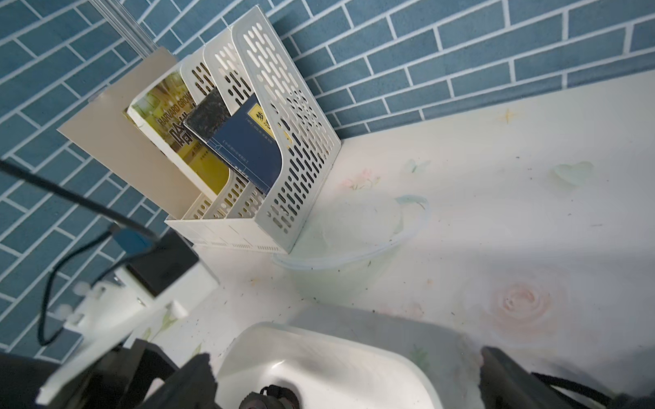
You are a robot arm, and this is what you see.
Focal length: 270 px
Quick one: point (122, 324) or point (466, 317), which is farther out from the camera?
Point (466, 317)
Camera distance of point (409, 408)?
0.244 m
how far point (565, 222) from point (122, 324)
0.379 m
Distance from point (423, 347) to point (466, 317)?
0.051 m
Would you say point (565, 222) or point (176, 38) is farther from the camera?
Point (176, 38)
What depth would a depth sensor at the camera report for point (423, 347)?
0.272 m
